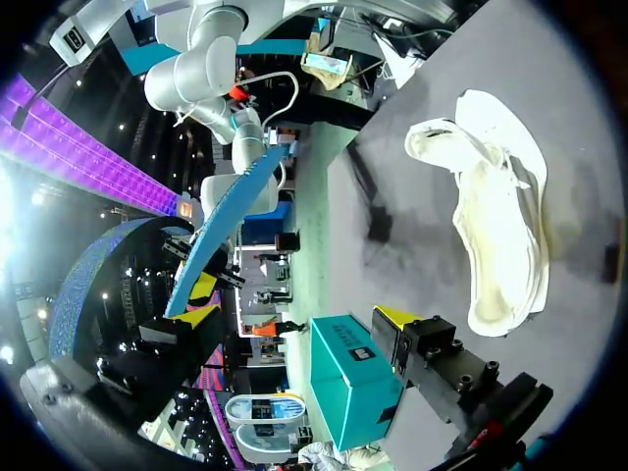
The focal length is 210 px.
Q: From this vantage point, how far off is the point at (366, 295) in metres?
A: 0.584 meters.
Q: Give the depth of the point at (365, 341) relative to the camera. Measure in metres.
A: 0.498 meters.
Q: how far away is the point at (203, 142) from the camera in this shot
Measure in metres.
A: 5.873 meters.
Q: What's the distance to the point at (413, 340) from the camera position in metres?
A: 0.060 meters.
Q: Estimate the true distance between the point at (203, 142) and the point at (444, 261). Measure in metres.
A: 7.388 meters.
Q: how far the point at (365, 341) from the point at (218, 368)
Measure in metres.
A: 6.563 meters.
